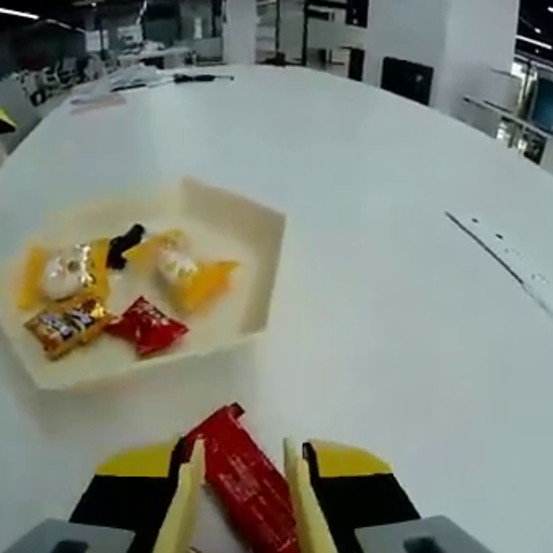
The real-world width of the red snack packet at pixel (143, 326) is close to 1.0 in.
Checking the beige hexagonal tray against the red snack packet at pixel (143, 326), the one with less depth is the red snack packet.
